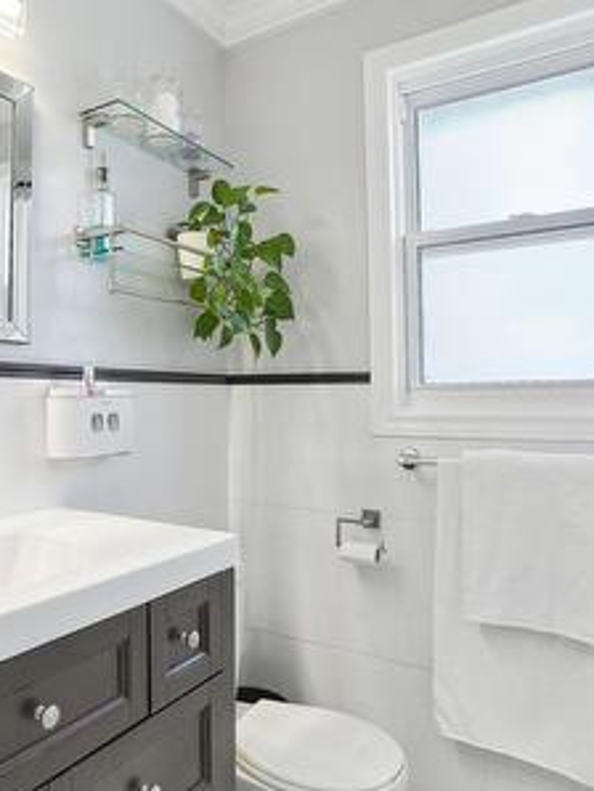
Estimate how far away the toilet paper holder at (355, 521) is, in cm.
183.9
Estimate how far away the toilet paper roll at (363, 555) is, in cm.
180.1
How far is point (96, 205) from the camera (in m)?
1.556
